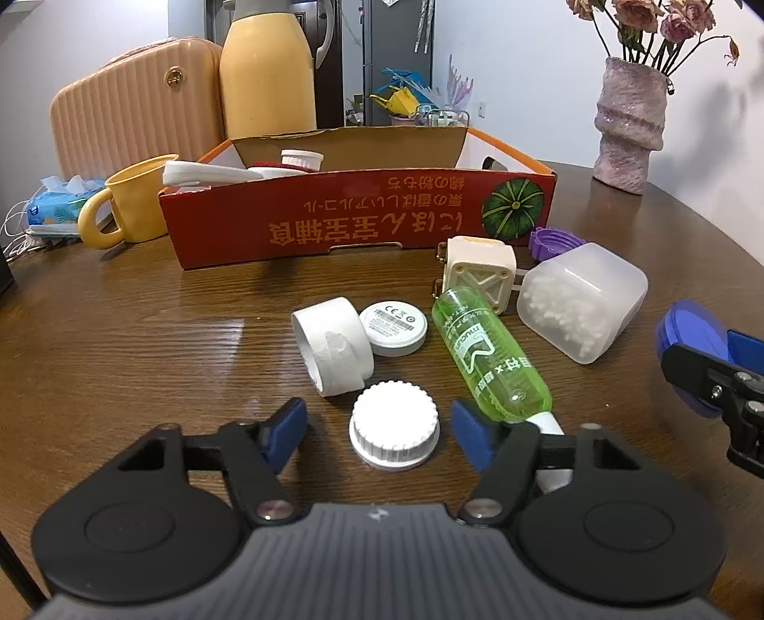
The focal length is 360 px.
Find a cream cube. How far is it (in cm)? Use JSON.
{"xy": [479, 270], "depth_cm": 20.6}
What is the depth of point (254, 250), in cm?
27.2
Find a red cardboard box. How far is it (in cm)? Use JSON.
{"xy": [364, 219], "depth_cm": 26.7}
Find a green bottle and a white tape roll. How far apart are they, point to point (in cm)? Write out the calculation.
Green bottle: pixel (486, 353), depth ~ 15.9 cm
White tape roll: pixel (332, 344), depth ~ 14.9 cm
Offset across the image ~ 6.9 cm
Depth offset = 15.9 - 14.9 = 1.0 cm
Distance = sqrt(offset across the image**2 + depth offset**2) = sqrt(6.9**2 + 1.0**2) = 7.0 cm
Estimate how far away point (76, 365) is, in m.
0.185
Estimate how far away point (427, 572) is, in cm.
4.4
